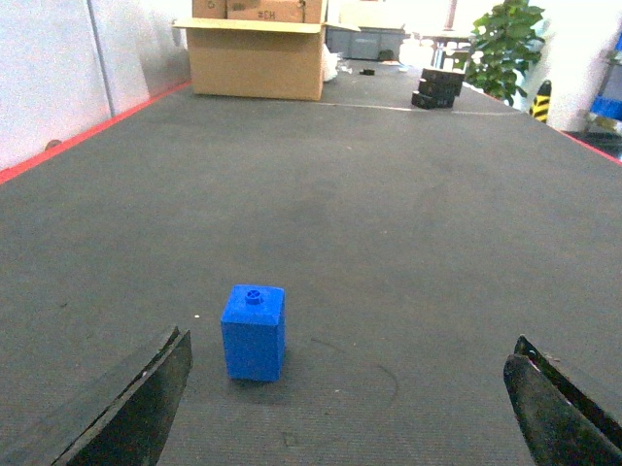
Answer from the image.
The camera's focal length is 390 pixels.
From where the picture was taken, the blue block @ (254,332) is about 12.3 in away.
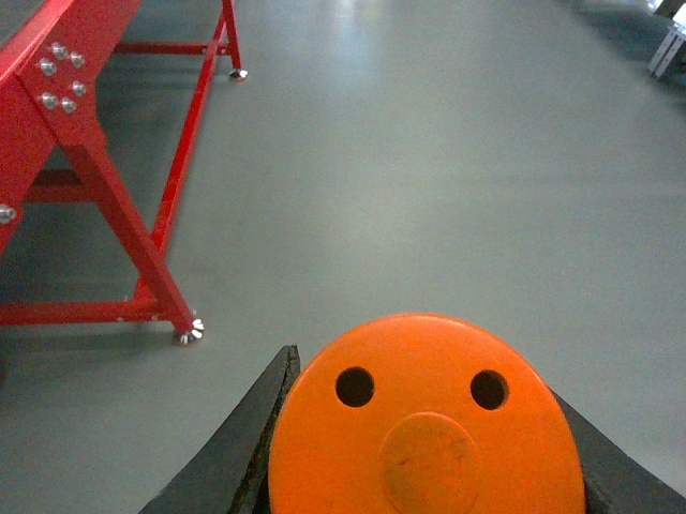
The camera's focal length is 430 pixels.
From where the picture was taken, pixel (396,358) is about 2.6 in away.
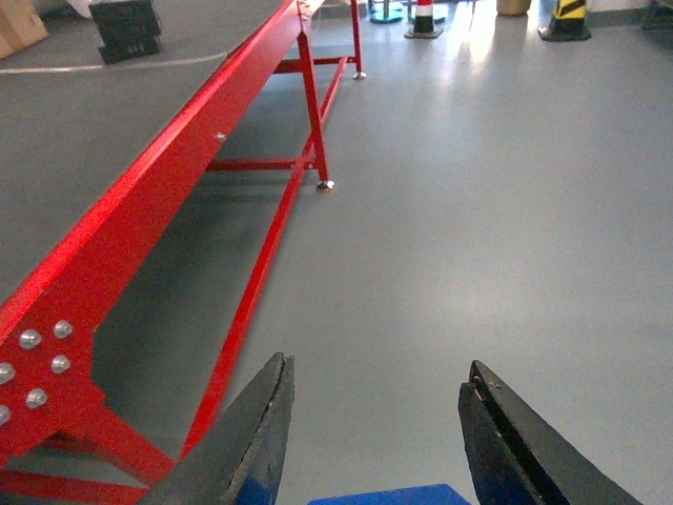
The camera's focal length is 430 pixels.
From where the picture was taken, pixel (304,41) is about 59.1 in away.
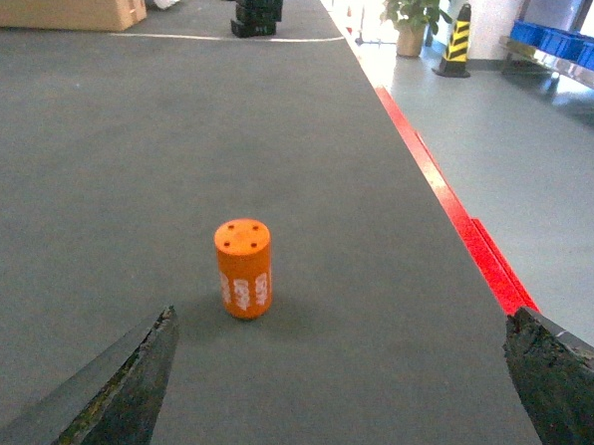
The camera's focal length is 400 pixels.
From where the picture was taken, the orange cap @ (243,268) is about 12.2 in away.
